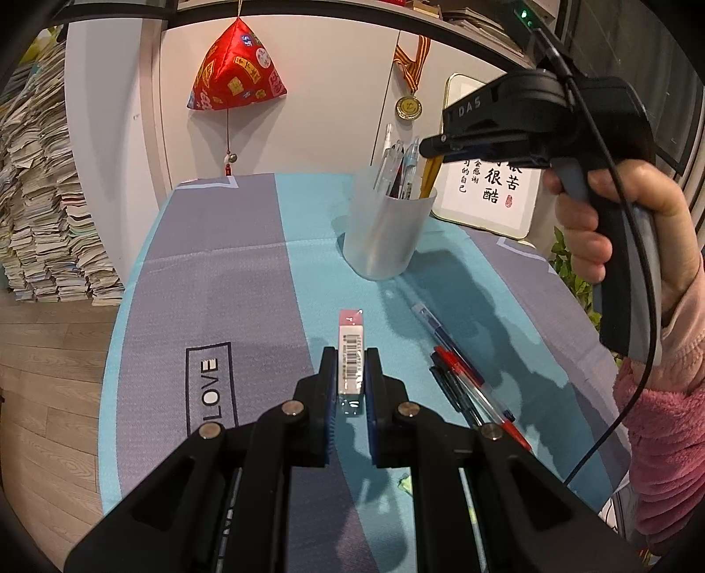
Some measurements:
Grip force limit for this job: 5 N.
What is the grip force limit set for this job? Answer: 5 N
Compute the depth of the barcode sleeve at <350, 353> in camera coordinates. Answer in centimetres. Reply in plain English. Answer: Roughly 11.9 cm from the viewpoint.
Which is the closer of the two, the spot at <256, 71> or the translucent pen cup at <388, 234>? Reply in plain English. Answer: It's the translucent pen cup at <388, 234>.
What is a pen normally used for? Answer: Writing or drawing
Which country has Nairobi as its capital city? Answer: Kenya
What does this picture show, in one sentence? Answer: A gripper holds a small item with a barcode above a striped cloth-covered table with pens and a pen holder, while a hand at the right holds a black device with a cable.
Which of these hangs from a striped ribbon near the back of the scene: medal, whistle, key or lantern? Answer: Medal
